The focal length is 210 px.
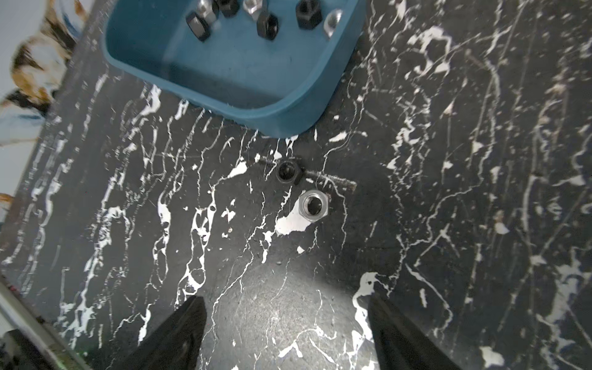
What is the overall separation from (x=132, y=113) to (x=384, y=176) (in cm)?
31.7

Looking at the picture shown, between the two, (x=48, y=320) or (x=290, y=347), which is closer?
(x=290, y=347)

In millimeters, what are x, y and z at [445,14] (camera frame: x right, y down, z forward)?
(131, -134, 171)

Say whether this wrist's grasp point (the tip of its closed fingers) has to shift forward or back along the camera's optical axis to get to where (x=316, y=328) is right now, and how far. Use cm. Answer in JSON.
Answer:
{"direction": "forward", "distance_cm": 6.4}

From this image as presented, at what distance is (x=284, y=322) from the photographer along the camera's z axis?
168mm

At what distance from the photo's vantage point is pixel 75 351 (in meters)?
0.236

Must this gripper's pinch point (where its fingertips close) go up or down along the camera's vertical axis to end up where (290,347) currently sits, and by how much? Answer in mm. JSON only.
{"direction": "down", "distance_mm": 66}

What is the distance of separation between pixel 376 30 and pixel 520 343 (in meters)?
0.236

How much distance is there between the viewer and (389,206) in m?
0.158

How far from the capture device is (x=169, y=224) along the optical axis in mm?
224

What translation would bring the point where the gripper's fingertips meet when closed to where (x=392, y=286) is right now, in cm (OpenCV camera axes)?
(7.5, 1.6, 5.3)

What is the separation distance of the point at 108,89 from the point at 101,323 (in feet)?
0.957

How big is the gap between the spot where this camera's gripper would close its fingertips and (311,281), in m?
0.077

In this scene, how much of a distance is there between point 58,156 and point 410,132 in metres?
0.473

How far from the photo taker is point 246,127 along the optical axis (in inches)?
8.41

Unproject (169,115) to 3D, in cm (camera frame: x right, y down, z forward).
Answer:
(-14.4, -8.2, 25.3)

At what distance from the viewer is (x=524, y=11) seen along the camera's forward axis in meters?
0.153

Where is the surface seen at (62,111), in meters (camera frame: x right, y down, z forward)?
(-0.366, -0.116, 0.336)

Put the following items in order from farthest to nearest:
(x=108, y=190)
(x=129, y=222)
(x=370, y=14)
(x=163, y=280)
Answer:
1. (x=108, y=190)
2. (x=129, y=222)
3. (x=163, y=280)
4. (x=370, y=14)

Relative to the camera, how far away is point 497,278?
0.131 meters

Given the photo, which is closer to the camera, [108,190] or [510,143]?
[510,143]

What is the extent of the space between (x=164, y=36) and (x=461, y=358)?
403mm

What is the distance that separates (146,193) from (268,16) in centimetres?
22.3

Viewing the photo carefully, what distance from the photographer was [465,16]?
0.542ft

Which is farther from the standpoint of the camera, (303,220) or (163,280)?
(163,280)

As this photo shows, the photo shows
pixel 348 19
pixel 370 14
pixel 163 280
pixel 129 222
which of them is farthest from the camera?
pixel 129 222

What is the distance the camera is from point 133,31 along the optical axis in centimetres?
22.7
